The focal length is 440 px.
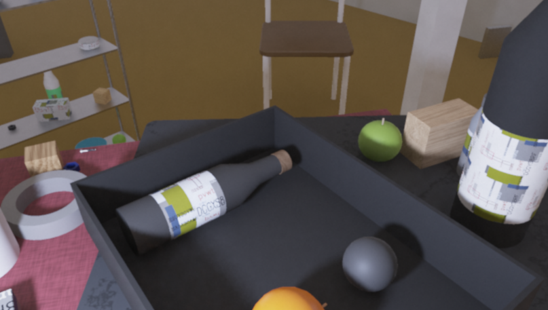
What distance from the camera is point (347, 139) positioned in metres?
0.720

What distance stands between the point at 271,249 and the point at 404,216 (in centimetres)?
15.8

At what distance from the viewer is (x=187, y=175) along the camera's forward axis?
0.612 m

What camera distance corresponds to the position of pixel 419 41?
1.675 metres

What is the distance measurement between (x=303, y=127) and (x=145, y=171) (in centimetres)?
21.8

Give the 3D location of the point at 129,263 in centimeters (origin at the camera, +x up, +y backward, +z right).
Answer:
(-12.5, -50.8, -16.6)

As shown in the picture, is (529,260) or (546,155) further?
(529,260)

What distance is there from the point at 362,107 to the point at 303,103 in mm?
342

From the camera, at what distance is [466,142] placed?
2.021 feet

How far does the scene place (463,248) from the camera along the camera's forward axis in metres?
0.458

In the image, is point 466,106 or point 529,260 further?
point 466,106

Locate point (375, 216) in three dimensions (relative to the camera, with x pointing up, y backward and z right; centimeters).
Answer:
(-7.6, -55.5, 12.6)

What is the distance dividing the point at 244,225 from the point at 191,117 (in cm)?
197.3

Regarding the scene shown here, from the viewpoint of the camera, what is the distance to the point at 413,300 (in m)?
0.467

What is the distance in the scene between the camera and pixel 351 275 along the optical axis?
1.493 ft

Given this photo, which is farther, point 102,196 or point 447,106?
point 447,106

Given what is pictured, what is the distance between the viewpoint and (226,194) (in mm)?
539
